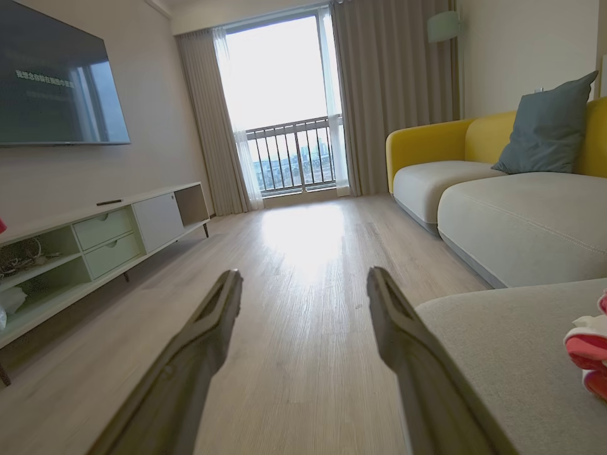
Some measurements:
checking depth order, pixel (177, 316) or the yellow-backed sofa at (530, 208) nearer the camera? The yellow-backed sofa at (530, 208)
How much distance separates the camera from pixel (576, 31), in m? 1.623 meters
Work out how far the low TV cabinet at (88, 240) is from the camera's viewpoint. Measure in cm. 145.8 centimeters
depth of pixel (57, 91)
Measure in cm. 163.0 centimeters
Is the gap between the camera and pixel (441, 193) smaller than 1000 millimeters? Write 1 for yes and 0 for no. 0
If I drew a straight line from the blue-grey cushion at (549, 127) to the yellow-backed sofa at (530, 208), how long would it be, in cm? 72.8 centimeters
